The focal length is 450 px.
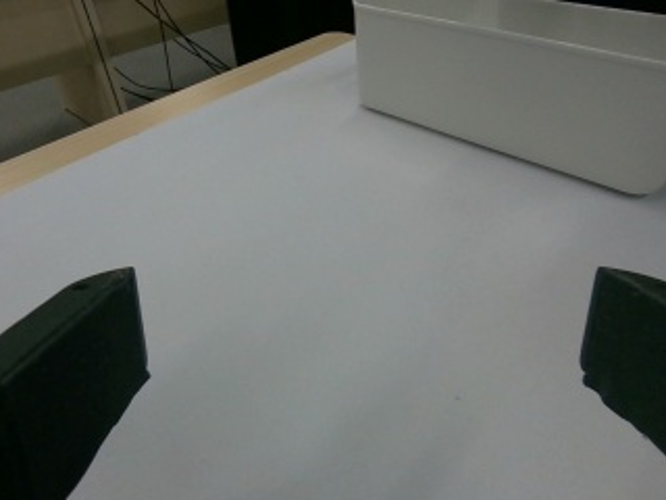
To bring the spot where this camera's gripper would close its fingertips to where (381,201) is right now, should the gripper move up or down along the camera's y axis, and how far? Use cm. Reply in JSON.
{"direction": "up", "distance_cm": 4.3}

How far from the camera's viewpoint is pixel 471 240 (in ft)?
0.982

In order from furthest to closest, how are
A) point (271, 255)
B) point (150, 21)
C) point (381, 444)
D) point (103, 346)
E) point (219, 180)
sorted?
point (150, 21) → point (219, 180) → point (271, 255) → point (381, 444) → point (103, 346)

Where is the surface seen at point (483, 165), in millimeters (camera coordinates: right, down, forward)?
(122, -69, 368)

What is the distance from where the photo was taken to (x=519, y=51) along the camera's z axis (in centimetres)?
31.6

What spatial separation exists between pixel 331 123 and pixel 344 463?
12.36 inches

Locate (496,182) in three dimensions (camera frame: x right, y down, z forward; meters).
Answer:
(0.126, -0.052, 0.351)

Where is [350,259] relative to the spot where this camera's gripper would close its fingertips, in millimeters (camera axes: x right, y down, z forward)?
(2, -1, 173)

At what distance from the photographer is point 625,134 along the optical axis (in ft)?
0.998

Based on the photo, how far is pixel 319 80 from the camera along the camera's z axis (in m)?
0.507

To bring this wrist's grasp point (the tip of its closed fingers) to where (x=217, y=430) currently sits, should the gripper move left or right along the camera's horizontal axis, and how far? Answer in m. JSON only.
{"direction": "left", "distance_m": 0.061}

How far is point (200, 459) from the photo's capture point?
19.2 centimetres

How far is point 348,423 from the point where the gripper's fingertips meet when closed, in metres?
0.117

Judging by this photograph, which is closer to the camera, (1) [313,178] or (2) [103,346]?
(2) [103,346]

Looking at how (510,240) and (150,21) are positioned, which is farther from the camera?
(150,21)

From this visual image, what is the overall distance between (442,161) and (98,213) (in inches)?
10.61

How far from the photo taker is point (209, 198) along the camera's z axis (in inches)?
13.22

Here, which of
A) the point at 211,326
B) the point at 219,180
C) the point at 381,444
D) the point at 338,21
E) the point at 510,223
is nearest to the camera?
the point at 381,444

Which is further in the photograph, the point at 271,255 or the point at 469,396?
the point at 271,255

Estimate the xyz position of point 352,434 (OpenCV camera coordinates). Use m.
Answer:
(0.009, 0.082, 0.201)

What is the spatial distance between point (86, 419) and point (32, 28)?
170.6cm

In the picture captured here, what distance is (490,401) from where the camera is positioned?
0.700 ft

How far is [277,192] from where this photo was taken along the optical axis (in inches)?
13.45

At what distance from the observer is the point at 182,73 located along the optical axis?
6.122 ft

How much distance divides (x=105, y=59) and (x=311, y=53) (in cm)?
124.6

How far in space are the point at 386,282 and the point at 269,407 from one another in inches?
4.02

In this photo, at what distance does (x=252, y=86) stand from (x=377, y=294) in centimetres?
32.8
